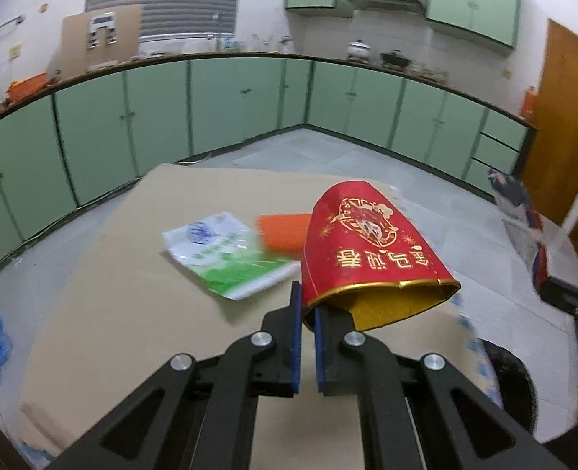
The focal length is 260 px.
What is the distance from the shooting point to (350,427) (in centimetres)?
18.1

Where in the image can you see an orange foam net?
(282, 231)

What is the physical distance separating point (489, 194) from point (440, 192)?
532 mm

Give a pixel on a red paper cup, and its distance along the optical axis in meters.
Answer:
(368, 246), 0.117 meters

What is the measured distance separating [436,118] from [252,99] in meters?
1.499

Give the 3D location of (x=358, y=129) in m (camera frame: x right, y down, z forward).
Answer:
(0.642, -0.987, 2.196)

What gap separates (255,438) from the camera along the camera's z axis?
0.171 metres

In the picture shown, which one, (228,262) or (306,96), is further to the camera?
(306,96)

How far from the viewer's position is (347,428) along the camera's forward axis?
18.0cm

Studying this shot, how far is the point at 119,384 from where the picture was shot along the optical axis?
0.185m

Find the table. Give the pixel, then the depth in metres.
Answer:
[137, 287], 0.284 metres

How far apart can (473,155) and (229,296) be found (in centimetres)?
217.5

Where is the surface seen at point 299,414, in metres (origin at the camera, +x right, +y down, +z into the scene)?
(0.007, 0.163, 0.192)

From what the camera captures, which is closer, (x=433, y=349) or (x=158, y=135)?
(x=433, y=349)

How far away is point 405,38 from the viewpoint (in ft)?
5.957

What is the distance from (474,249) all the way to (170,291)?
1.498m

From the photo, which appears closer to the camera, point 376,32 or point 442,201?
point 442,201

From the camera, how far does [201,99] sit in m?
1.479

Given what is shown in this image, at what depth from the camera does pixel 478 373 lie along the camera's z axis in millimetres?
206

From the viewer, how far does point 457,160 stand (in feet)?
5.672
